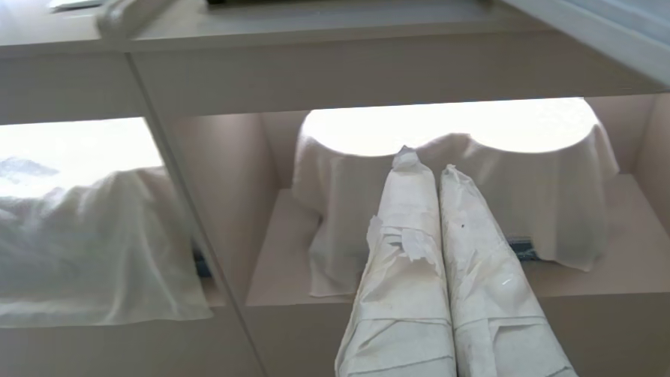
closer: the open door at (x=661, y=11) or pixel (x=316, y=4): The open door at (x=661, y=11).
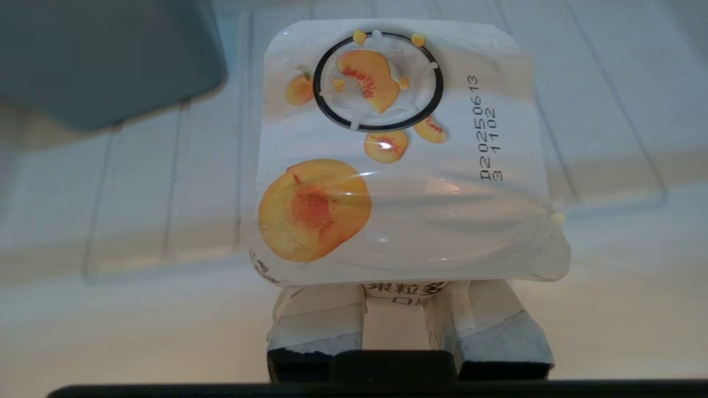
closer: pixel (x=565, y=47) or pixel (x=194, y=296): Pixel (x=194, y=296).
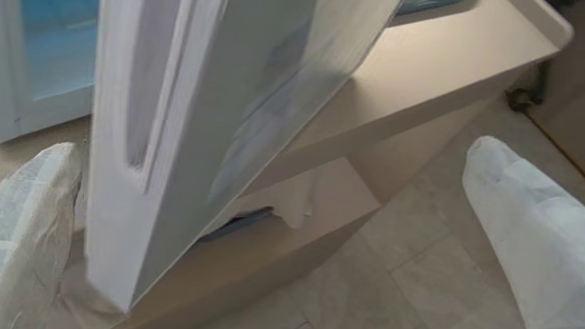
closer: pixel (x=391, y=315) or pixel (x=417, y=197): Pixel (x=391, y=315).
